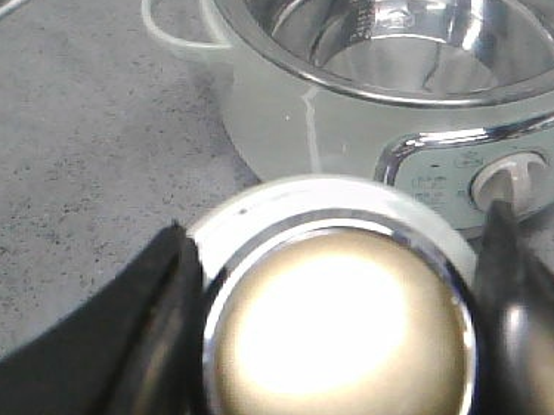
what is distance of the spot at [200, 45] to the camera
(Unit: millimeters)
363

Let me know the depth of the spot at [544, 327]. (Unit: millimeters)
92

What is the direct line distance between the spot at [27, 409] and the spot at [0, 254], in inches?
15.7

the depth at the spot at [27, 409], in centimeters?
7.4

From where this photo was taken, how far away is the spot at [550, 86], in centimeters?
31.8

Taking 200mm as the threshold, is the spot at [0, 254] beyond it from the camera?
yes

